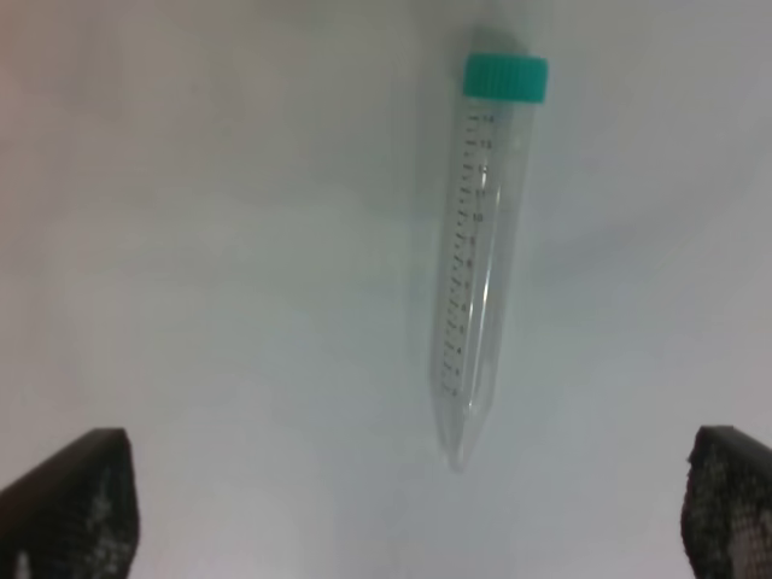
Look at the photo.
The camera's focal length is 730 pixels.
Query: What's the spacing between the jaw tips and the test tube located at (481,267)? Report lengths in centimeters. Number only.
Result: 10.6
